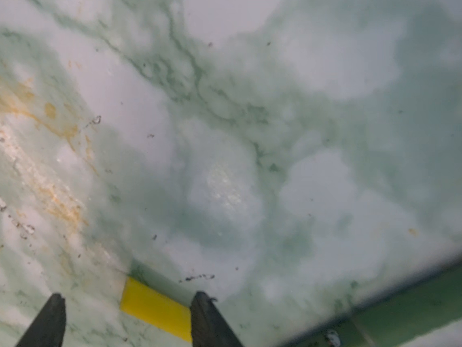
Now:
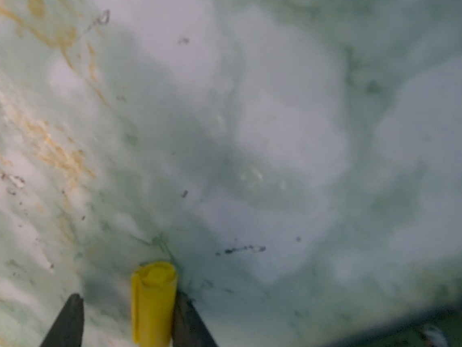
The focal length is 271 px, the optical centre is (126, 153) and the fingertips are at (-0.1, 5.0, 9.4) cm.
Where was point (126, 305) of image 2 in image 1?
[111, 325]
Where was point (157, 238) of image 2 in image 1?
[135, 270]
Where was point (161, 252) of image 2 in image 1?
[138, 281]
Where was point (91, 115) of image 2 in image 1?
[87, 182]
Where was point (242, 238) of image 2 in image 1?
[197, 269]
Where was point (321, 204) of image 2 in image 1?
[249, 243]
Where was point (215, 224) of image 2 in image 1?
[177, 258]
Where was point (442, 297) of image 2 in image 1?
[339, 308]
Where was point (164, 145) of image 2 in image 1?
[139, 203]
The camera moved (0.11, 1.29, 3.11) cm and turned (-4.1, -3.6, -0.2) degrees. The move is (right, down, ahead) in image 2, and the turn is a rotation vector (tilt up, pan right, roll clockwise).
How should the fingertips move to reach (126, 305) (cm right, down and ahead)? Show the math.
In image 1: (111, 325)
Lens distortion: small
With the camera's turn undone = (111, 325) rotated by (4.1, 3.6, 0.2) degrees = (128, 299)
Parallax in y = 299 - 305 = -6 px, too small to triangulate
Estimated depth ≈ 9.9 cm
Right of the camera ≈ 0.0 cm
Down from the camera ≈ 5.2 cm
Offset = (right, down, depth) - fingertips = (0.0, 5.2, 9.9) - (-0.1, 5.0, 9.4) = (0.1, 0.2, 0.5) cm
Between the fingers? yes
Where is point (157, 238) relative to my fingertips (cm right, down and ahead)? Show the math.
In image 1: (135, 270)
Lens distortion: small, but non-square pixels can throw off triangulation
Estimated depth ≈ 8.7 cm
Right of the camera = (x - centre x) * depth / focal length = (157 - 126) * 8.7 / 271 = 1.0 cm
Down from the camera = (y - centre y) * depth / focal length = (238 - 153) * 8.7 / 271 = 2.7 cm
Offset = (right, down, depth) - fingertips = (1.0, 2.7, 8.7) - (-0.1, 5.0, 9.4) = (1.1, -2.3, -0.7) cm
Between the fingers? no
